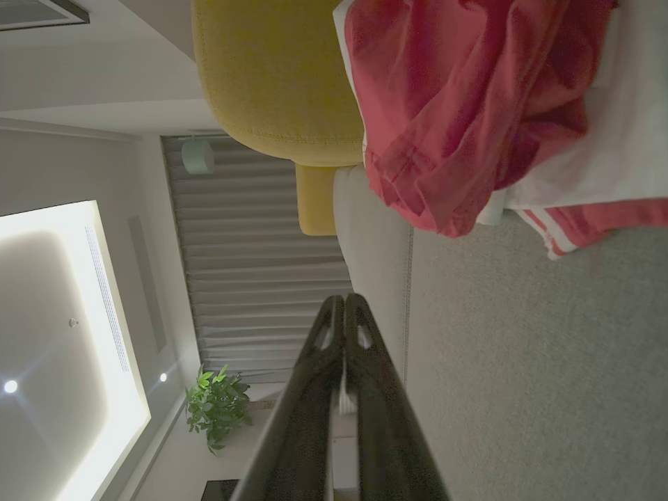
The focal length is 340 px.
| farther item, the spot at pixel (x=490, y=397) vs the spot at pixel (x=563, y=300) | the spot at pixel (x=490, y=397) |
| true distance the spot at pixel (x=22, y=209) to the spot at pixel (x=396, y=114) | 293.9 cm |
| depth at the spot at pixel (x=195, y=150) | 321.5 cm |
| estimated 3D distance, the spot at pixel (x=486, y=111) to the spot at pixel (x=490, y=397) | 18.3 cm |
